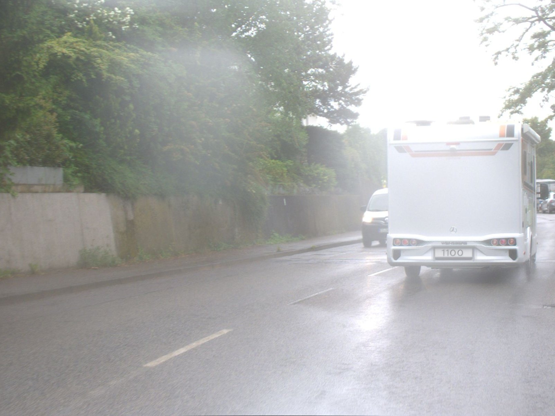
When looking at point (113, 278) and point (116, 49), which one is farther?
point (116, 49)

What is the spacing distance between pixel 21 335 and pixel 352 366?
13.5 ft

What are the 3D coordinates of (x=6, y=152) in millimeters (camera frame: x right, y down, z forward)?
(-4939, -1008, 21671)

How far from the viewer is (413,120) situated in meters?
20.8

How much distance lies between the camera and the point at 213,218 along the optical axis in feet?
103

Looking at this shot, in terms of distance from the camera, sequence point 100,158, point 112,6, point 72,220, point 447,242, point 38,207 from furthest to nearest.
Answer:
point 112,6, point 100,158, point 72,220, point 38,207, point 447,242

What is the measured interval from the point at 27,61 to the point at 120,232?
8.74 metres

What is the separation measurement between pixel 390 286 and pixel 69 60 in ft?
33.4

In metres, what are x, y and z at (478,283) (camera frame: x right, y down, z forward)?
(3.19, 1.19, 18.89)

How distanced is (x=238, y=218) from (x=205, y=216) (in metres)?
2.84

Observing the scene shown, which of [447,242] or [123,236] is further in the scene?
[123,236]

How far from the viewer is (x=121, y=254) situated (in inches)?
967

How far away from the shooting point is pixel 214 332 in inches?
510

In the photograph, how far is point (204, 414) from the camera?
8.33 metres

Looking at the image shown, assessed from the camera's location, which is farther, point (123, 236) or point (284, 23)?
point (284, 23)

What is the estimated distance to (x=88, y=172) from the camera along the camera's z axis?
24670mm

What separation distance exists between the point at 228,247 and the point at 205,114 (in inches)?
166

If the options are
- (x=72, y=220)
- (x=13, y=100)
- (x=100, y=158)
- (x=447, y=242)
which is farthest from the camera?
(x=100, y=158)

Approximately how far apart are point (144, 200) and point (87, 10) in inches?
174

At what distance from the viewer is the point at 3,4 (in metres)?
17.6

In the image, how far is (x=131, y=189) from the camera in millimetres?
26154

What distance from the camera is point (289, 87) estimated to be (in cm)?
3466

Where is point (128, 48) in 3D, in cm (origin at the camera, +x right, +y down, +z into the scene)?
(-327, -348, 2597)
